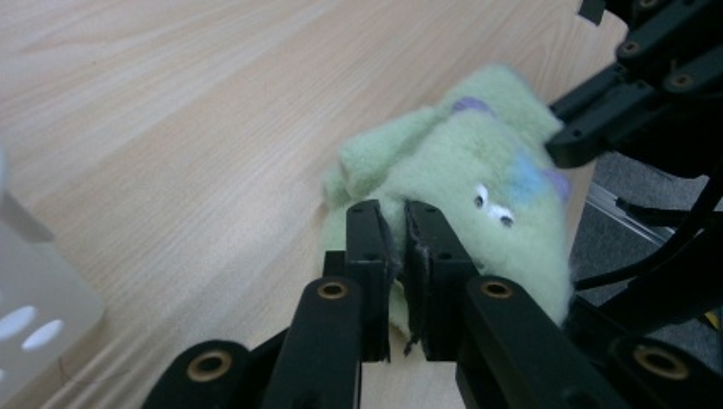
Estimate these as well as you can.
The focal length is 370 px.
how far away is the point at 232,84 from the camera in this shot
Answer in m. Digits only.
0.186

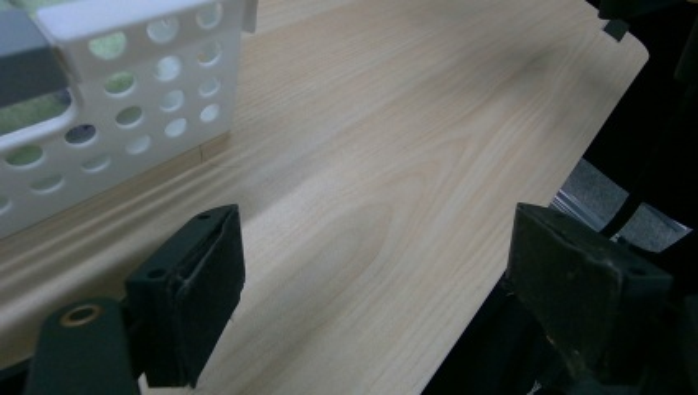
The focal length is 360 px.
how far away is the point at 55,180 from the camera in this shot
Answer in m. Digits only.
0.116

